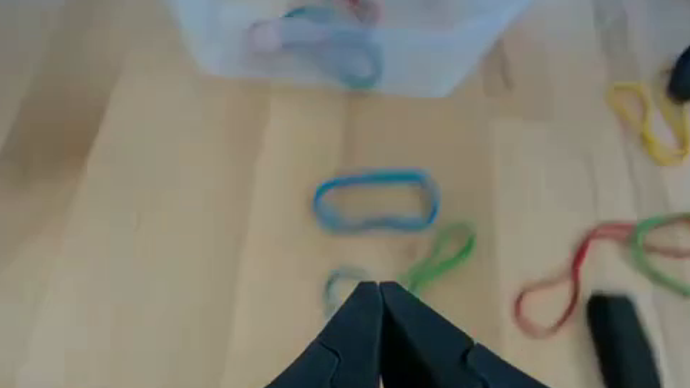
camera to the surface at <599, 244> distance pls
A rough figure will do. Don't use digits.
Twenty-eight centimetres
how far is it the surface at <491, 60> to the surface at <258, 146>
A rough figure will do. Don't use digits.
Eighteen centimetres
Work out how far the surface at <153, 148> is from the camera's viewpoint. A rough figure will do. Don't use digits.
Twenty-six centimetres
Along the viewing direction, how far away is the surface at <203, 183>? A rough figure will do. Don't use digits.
Twenty-six centimetres
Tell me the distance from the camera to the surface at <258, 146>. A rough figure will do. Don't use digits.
Twenty-seven centimetres
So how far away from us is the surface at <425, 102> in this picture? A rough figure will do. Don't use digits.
Thirty-one centimetres
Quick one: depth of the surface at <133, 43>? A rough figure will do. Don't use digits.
Twenty-nine centimetres
